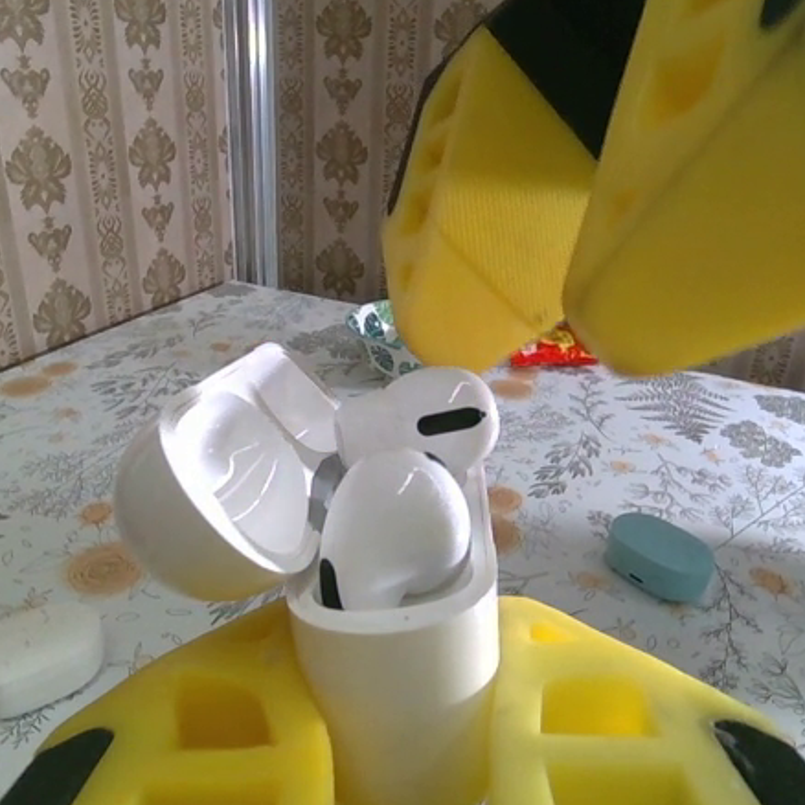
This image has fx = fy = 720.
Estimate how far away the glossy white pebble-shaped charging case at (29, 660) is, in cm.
32.2
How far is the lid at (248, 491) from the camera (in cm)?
6.9
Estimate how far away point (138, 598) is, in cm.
37.3
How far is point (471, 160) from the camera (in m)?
0.13
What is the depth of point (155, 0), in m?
0.71
